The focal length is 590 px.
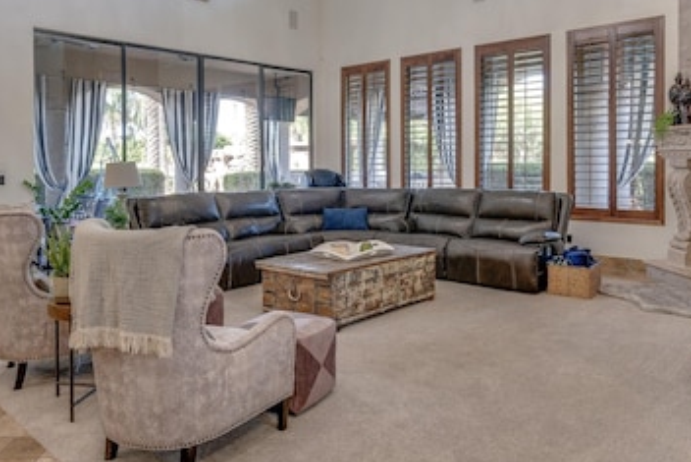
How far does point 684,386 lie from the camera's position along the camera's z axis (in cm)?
357

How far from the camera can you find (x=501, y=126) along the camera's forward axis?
7.87m

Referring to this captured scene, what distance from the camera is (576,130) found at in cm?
719

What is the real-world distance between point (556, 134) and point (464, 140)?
4.34 ft

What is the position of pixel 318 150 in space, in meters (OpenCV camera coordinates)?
(-0.46, -1.42, 10.06)

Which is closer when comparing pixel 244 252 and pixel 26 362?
pixel 26 362

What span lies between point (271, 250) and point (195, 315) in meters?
4.24

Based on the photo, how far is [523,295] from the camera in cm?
588

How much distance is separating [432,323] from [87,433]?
2.78 m

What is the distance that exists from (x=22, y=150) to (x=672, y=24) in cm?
740

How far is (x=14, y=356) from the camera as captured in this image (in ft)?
11.7

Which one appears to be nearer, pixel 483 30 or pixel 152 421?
pixel 152 421

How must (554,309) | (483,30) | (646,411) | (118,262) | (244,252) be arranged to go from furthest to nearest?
(483,30), (244,252), (554,309), (646,411), (118,262)

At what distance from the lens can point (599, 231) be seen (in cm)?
717

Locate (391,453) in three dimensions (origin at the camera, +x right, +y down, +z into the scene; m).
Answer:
(0.21, 0.99, 2.80)

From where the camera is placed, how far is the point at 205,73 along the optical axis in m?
8.39

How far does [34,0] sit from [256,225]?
3637mm

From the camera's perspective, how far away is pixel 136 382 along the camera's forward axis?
243cm

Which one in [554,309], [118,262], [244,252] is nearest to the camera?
[118,262]

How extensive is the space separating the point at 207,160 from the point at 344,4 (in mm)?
3505

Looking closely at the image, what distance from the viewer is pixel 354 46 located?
9411 mm

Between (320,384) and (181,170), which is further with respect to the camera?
(181,170)

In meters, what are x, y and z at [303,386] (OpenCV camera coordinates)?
(-0.22, 0.79, 3.17)
